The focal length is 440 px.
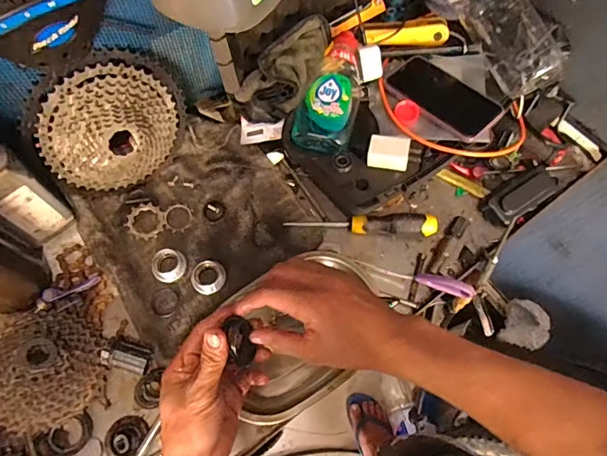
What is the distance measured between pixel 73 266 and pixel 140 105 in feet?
0.735

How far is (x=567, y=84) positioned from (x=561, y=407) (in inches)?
19.46

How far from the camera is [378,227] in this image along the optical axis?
59.7 centimetres

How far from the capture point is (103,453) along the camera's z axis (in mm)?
497

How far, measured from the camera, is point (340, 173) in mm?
572

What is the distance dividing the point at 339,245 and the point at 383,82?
0.767 feet

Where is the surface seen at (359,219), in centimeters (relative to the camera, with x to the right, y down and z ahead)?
(7.4, -1.1, 59.1)

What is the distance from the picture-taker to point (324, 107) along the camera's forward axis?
555 millimetres

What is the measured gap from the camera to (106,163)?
540 millimetres

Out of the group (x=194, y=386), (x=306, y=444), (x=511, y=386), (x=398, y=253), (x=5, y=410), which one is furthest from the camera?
(x=306, y=444)

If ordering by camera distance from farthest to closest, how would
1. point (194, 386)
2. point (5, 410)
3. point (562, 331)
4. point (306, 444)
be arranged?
point (306, 444) > point (562, 331) > point (5, 410) > point (194, 386)

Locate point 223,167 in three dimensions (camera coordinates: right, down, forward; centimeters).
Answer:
(-11.5, -8.7, 64.1)

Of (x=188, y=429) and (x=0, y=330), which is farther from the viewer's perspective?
(x=0, y=330)

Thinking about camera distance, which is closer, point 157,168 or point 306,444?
point 157,168

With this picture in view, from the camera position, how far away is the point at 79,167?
53.9cm

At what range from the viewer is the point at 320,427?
4.206 ft

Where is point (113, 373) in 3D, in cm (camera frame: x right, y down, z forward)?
(-22.7, 17.3, 53.0)

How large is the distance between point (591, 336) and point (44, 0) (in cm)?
106.7

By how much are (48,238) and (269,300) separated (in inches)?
14.40

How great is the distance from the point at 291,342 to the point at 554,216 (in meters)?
0.638

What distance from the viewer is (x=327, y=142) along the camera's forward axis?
0.563 metres

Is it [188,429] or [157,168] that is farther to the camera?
[157,168]

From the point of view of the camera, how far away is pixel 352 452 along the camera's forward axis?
4.073ft
